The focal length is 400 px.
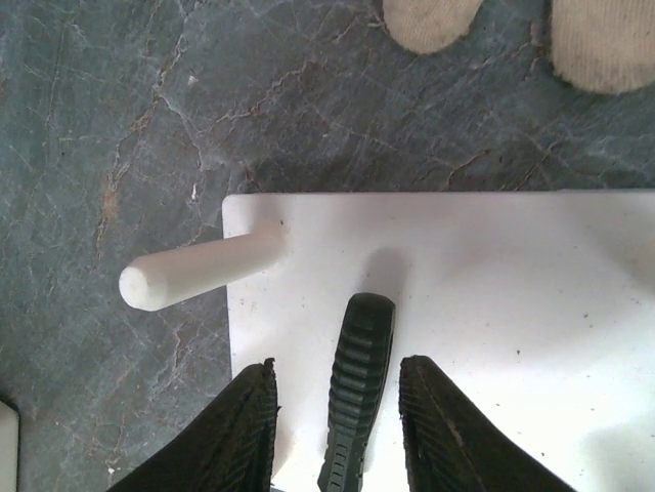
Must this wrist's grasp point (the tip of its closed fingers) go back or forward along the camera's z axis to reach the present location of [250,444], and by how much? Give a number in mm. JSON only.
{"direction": "back", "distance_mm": 23}

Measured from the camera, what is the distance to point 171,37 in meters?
0.17

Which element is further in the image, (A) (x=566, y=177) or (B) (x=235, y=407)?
(A) (x=566, y=177)

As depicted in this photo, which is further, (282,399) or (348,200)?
(282,399)

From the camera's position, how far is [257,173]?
0.526 ft

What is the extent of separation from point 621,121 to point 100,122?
0.21m

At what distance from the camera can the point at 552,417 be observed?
0.395ft

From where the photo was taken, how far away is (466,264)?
4.78 inches

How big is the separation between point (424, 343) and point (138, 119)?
0.510 ft

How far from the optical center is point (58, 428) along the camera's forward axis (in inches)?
9.50

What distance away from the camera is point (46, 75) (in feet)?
0.65

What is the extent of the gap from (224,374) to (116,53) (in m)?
0.15

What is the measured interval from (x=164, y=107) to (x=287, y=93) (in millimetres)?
61

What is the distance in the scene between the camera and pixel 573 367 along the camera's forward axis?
0.381 feet

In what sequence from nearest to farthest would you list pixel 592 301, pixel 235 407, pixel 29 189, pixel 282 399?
pixel 235 407
pixel 592 301
pixel 282 399
pixel 29 189

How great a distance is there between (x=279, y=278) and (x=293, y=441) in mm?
67

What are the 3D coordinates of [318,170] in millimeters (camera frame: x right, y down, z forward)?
(-2, -28, 150)

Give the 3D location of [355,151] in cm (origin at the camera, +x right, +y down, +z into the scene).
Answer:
(1.1, -3.3, 14.3)

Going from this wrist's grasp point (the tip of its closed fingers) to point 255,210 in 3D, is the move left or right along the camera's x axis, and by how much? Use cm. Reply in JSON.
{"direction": "left", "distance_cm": 2.6}

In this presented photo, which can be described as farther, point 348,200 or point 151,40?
point 151,40

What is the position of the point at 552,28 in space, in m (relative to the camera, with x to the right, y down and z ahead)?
(0.064, -0.061, 0.111)

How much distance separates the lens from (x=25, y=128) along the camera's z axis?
21.1cm

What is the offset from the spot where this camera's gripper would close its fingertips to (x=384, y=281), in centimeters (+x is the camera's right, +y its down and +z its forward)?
(1.9, -2.1, 3.6)

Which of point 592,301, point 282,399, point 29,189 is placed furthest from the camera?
point 29,189

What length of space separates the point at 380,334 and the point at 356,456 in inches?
1.66

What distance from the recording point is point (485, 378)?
0.13 metres

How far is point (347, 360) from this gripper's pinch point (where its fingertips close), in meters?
0.03
